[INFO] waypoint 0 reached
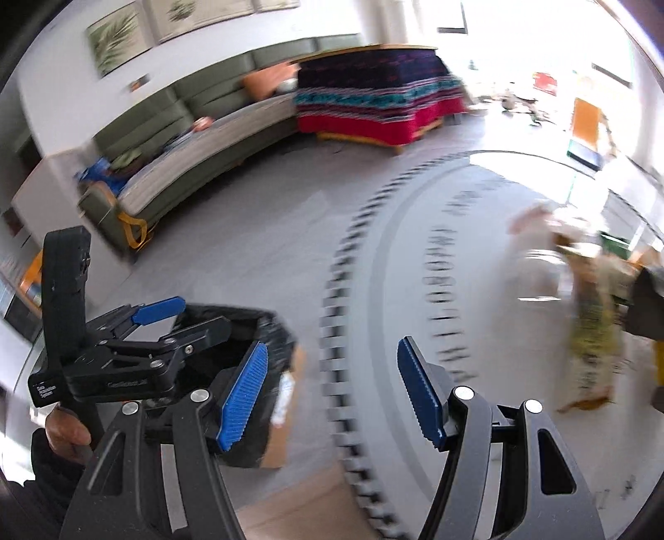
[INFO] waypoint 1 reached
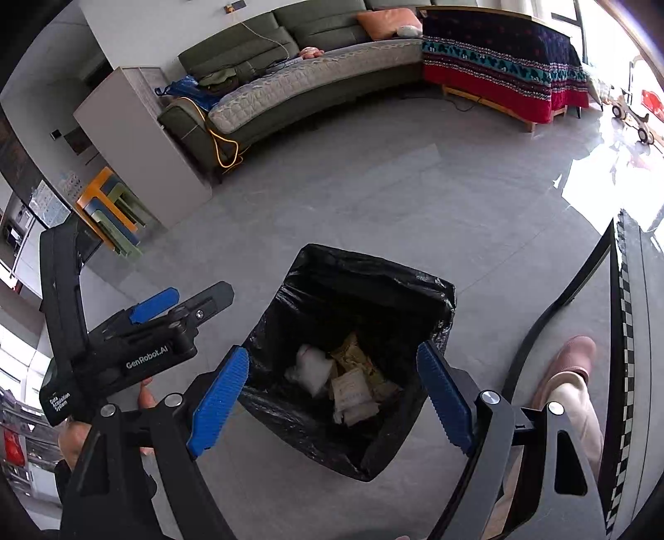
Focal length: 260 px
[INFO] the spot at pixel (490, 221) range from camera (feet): 2.3
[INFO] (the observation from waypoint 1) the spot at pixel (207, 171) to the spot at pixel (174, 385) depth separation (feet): 1.9
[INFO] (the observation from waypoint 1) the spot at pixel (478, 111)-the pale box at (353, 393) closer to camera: pale box at (353, 393)
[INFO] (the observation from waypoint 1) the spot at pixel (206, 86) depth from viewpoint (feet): 3.5
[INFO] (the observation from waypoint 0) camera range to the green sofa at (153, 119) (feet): 4.3
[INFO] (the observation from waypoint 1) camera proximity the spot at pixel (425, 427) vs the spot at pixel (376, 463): spot at pixel (376, 463)
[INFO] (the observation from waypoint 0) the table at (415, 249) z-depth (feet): 1.0
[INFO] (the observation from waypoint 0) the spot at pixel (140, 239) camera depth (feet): 4.1
